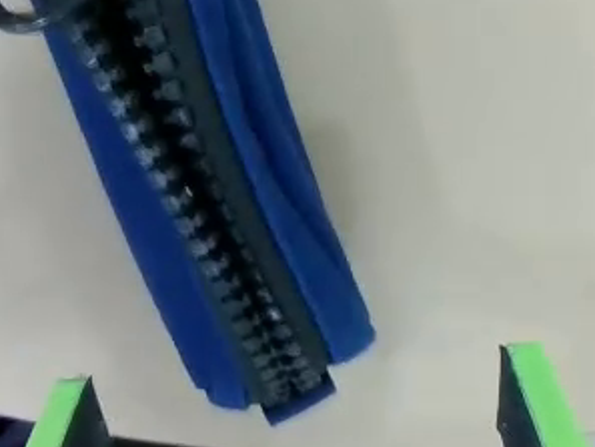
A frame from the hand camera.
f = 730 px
Of the pouch seen at (179, 113) and the point at (553, 273), the one farther from the camera is the point at (553, 273).
For the point at (559, 79) versus the point at (301, 247), the deeper object is the point at (559, 79).
From the viewpoint of this photo, the point at (57, 183) is 29.9 centimetres away.
